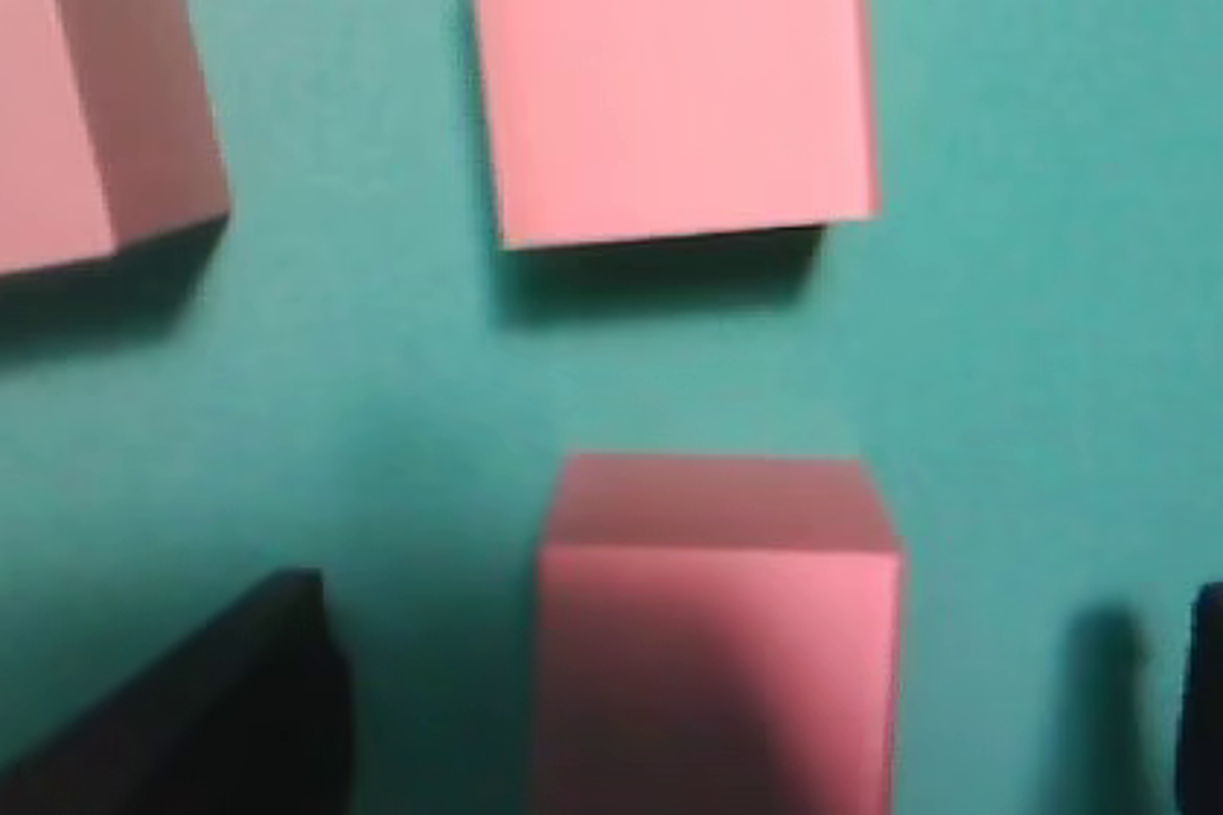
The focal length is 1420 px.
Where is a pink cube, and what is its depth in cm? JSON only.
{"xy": [717, 592], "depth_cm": 11.5}
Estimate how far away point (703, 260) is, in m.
0.141
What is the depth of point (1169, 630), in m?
0.151
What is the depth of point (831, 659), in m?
0.116
